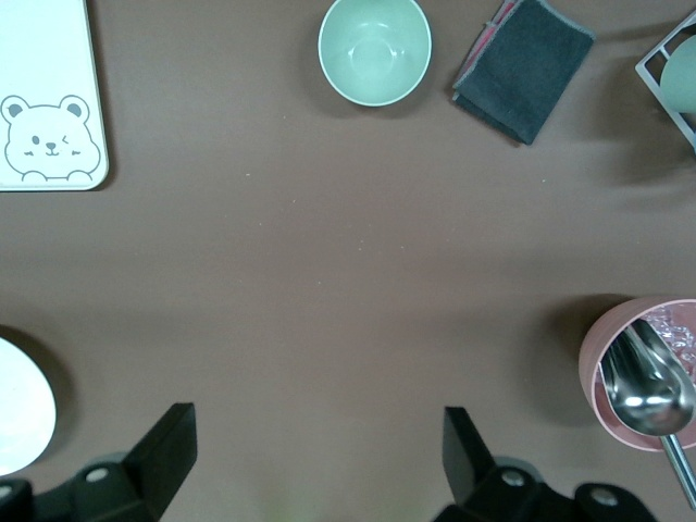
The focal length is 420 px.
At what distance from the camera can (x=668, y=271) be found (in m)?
0.557

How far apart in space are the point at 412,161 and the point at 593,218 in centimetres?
24.7

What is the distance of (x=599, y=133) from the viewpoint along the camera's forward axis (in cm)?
51.6

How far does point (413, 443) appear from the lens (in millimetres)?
616

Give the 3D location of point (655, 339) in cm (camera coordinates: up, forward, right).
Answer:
(-9.6, 51.5, 37.6)

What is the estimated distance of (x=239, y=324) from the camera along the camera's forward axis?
1.878 feet

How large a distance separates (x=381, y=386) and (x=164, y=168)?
40.9 centimetres

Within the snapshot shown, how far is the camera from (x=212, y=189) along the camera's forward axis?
0.530 m

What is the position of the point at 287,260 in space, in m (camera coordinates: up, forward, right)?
(0.003, 0.552, -0.083)

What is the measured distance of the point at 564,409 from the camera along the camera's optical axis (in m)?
0.605

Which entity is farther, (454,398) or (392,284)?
(454,398)

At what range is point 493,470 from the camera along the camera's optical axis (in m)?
0.111

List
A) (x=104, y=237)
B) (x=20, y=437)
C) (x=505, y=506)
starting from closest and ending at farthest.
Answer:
(x=505, y=506) < (x=104, y=237) < (x=20, y=437)

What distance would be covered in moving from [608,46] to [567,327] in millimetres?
356

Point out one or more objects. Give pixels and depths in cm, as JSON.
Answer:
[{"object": "metal spoon", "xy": [647, 393], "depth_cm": 51.5}]

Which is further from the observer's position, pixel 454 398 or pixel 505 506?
pixel 454 398

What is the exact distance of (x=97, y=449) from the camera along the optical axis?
0.617 m

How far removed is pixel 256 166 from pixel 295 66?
0.127 meters
